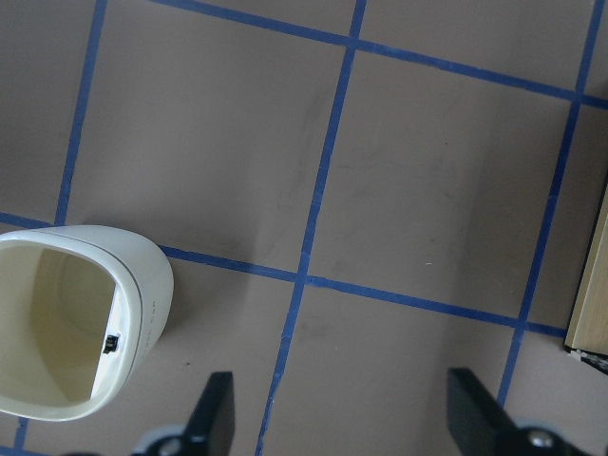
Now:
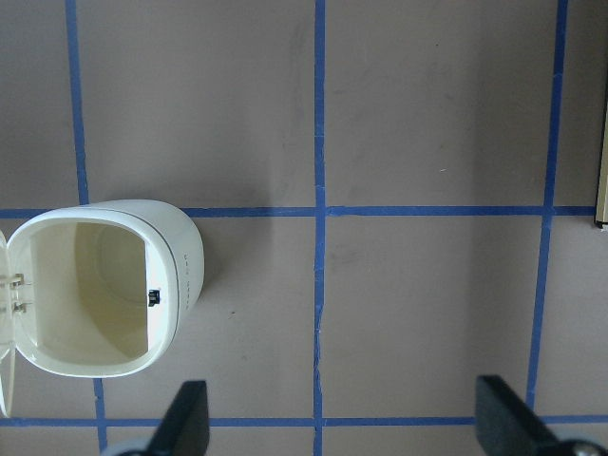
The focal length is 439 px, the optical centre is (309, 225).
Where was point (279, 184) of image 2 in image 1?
[265, 243]
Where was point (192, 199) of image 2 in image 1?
[173, 239]
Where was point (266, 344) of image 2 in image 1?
hidden
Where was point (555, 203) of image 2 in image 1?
[529, 319]
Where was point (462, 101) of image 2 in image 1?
[459, 201]
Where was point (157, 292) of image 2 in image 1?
[116, 338]
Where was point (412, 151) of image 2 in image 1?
[403, 239]
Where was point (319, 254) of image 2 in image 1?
[290, 321]
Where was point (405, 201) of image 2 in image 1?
[386, 286]
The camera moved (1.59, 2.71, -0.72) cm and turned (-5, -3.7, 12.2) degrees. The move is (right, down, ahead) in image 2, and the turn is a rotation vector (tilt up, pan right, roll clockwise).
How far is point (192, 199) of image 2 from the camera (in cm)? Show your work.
Match in image 1: (173, 239)
Lens distortion: small
Corrected for the turn = (173, 239) rotated by (5, 3.7, -12.2) degrees = (205, 226)
Parallax in y = 226 - 199 = 27 px
Pixels from centre = 226 - 225 = 1 px
Depth = (focal length × move down - pixels from centre × move ahead) / parallax = (439 × 2.71 - 1 × (-0.72)) / 27 = (1189.69 - (-0.72)) / 27 = 1190.41 / 27 = 44.1 cm
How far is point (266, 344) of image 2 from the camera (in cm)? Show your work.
Match in image 1: hidden, so can't triangulate
Estimated depth ≈ 47.7 cm
